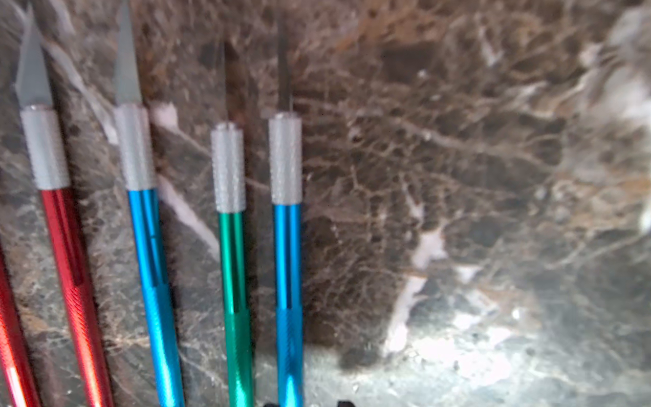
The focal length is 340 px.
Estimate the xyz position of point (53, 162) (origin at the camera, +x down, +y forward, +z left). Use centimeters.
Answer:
(-1.1, 9.2, 7.6)

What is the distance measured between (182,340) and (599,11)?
0.136 meters

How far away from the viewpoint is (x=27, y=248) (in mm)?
105

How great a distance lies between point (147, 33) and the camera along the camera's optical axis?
0.089 meters

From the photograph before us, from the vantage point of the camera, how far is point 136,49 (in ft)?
0.293

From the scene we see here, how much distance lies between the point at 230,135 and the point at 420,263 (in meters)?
0.060

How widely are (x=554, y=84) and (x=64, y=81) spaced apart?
0.409 feet

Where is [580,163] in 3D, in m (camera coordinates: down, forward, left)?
(-0.009, 0.088, -0.061)

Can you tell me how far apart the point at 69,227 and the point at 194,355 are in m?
0.053

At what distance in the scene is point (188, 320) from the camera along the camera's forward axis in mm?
106

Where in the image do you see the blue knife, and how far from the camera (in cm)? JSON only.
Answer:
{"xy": [287, 300], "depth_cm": 9.5}

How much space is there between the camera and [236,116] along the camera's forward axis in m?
0.092

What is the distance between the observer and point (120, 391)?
0.374ft

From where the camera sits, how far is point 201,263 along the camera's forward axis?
0.101 metres

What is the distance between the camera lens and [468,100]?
0.284ft
